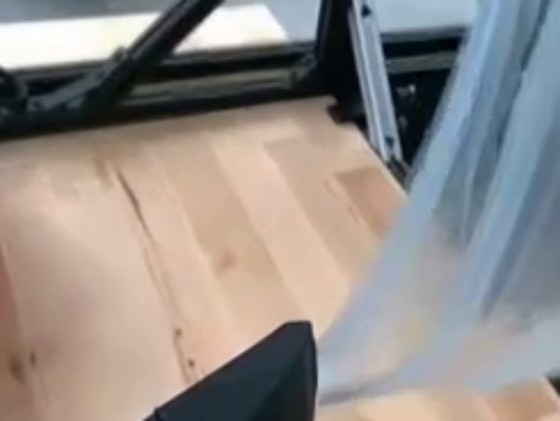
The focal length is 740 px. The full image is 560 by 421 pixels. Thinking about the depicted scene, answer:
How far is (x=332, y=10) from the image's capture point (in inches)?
27.24

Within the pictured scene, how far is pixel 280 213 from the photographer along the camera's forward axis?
617 millimetres

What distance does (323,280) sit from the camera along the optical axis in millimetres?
567

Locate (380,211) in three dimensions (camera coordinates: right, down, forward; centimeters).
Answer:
(8.8, 0.1, 63.2)

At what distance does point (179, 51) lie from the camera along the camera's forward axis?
2.439 feet

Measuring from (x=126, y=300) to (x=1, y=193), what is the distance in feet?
0.483

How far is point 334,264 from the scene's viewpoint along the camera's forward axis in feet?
1.905

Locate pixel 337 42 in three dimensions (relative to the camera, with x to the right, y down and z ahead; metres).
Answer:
(0.057, -0.160, 0.711)

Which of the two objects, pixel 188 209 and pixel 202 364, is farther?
pixel 188 209

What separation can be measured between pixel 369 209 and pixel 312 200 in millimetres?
49

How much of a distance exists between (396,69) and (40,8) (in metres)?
1.914

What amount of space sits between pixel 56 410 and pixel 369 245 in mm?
261

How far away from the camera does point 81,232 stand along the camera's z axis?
58.2 centimetres

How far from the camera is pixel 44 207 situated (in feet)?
1.965

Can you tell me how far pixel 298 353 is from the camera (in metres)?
0.091

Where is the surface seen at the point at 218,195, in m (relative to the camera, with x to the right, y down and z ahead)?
(-0.048, -0.012, 0.627)

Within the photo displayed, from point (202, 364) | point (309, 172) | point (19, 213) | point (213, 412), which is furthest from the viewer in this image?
point (309, 172)

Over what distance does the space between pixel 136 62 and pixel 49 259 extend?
0.618 ft

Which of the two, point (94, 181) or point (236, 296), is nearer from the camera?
point (236, 296)

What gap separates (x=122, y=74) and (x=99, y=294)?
0.207 m

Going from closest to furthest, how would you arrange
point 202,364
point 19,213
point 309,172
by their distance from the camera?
1. point 202,364
2. point 19,213
3. point 309,172

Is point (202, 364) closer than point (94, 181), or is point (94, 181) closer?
point (202, 364)

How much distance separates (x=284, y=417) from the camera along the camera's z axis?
0.085 metres
